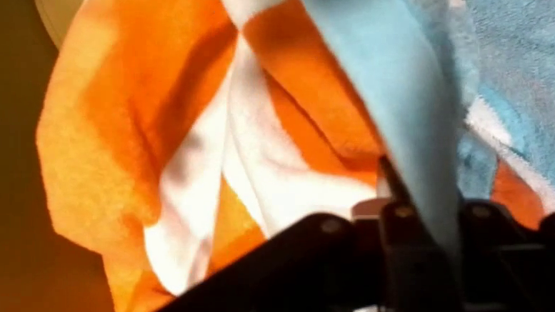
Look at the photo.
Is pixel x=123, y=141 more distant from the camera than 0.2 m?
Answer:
Yes
